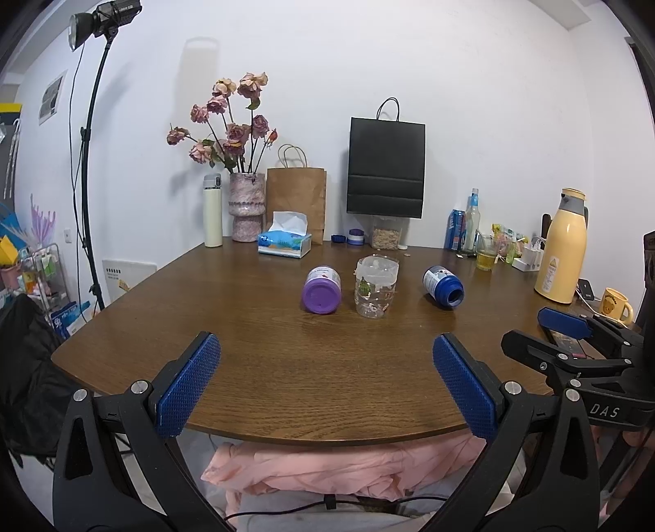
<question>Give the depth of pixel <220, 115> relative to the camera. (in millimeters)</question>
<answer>Looks like 784 mm.</answer>
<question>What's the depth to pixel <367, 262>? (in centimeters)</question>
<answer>I'd estimate 43.6 cm.</answer>
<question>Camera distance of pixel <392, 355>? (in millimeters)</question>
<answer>Its depth is about 317 mm.</answer>
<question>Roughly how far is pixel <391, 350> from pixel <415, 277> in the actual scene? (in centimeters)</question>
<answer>Somewhere around 33.0 cm.</answer>
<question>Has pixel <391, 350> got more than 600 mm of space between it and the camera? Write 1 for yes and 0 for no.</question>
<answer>0</answer>
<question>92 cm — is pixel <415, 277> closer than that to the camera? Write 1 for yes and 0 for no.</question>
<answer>1</answer>
